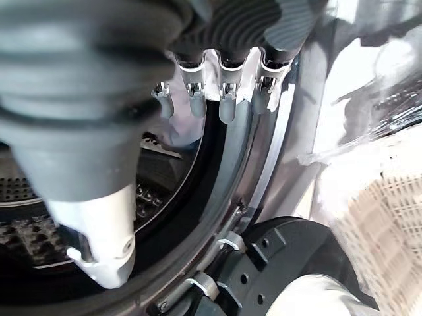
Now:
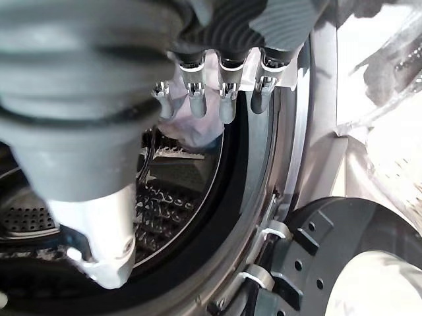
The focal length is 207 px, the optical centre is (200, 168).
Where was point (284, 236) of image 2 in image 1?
[238, 248]
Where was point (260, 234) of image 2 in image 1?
[217, 242]
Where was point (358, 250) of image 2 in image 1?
[303, 271]
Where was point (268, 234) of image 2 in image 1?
[224, 244]
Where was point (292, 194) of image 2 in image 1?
[255, 209]
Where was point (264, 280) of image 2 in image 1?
[209, 289]
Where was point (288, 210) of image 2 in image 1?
[248, 224]
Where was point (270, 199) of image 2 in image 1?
[233, 210]
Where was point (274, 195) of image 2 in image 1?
[238, 207]
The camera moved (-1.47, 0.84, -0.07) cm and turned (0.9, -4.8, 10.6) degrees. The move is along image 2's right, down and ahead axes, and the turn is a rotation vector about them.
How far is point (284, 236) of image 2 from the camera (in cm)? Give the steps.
In image 1: (238, 248)
Lens distortion: small
With the camera's turn undone = (238, 248) rotated by (-0.9, 4.8, -10.6) degrees = (271, 243)
Shift in x = 271 - 284 = -13 px
Pixels from centre = 271 - 200 = 71 px
Depth = (focal length · move right - pixels from centre · move ahead) / shift = (207 · (-1.47) - 71 · (-0.07)) / (-13) = (-304.29 - (-4.97)) / (-13) = -299.32 / (-13) = 23.0 cm
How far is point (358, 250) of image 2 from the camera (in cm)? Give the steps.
In image 1: (303, 271)
Lens distortion: small
With the camera's turn undone = (303, 271) rotated by (-0.9, 4.8, -10.6) degrees = (345, 257)
Shift in x = 345 - 358 = -13 px
Pixels from centre = 345 - 200 = 145 px
Depth = (focal length · move right - pixels from centre · move ahead) / shift = (207 · (-1.47) - 145 · (-0.07)) / (-13) = (-304.29 - (-10.15)) / (-13) = -294.14 / (-13) = 22.6 cm
